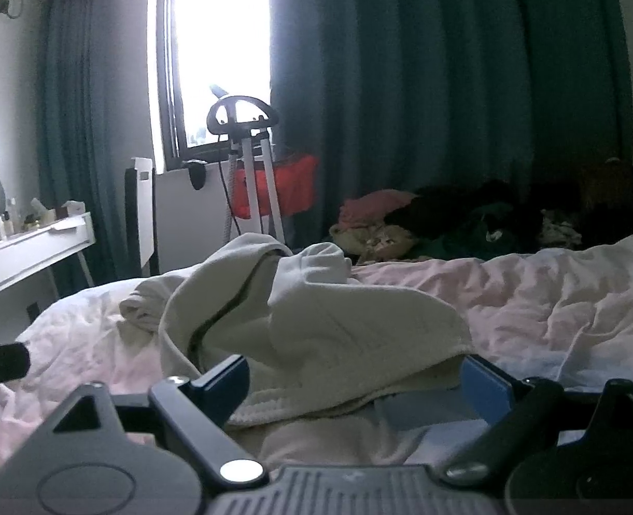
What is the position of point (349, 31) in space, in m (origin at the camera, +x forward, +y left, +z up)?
(1.331, -0.109, 0.887)

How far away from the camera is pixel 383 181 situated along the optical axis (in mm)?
1483

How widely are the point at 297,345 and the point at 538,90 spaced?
1571mm

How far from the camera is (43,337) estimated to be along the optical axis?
50.5cm

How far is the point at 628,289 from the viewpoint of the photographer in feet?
1.479

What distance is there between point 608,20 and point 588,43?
0.217 meters

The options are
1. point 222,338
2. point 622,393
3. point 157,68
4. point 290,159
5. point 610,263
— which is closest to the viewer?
point 622,393

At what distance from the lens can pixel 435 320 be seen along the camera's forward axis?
1.002 ft

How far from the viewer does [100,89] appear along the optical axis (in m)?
1.616

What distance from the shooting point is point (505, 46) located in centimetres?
128.1

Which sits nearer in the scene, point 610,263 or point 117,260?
point 610,263

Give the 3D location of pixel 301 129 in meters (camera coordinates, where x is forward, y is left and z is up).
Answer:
(1.451, 0.065, 0.497)

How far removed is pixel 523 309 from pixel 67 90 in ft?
7.253

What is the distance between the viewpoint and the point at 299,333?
30.8 centimetres

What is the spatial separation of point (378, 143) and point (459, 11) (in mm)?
681

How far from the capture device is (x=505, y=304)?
1.668ft

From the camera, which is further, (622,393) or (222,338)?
(222,338)

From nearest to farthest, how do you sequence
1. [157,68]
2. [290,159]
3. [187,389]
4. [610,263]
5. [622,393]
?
1. [622,393]
2. [187,389]
3. [610,263]
4. [290,159]
5. [157,68]

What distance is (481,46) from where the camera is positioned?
1289mm

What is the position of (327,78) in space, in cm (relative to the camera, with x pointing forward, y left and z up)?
(139.8, -2.9, 70.1)

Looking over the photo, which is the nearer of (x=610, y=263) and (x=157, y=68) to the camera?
(x=610, y=263)

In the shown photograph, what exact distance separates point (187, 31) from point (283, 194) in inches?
44.47

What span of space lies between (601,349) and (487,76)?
133.3 cm
